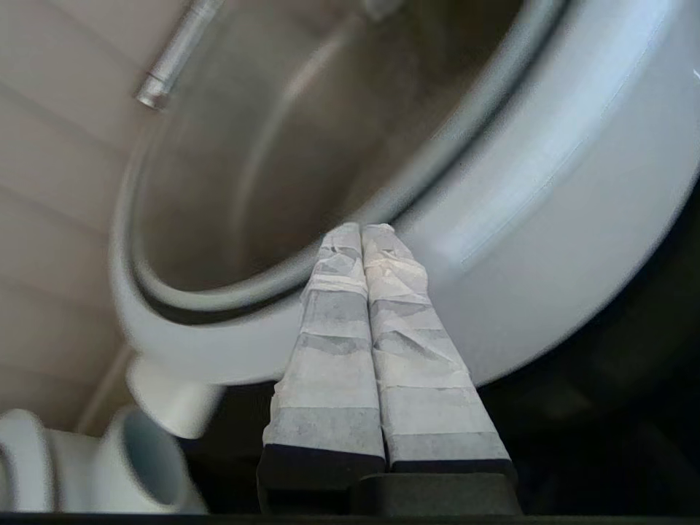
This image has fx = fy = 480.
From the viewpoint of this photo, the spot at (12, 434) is 29.0 cm away.
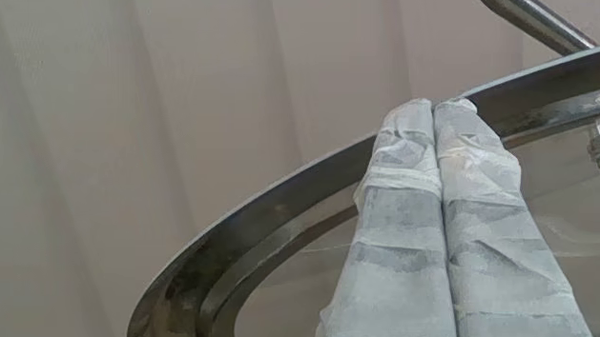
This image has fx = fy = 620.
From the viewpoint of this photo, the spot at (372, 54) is 37.9 cm away.
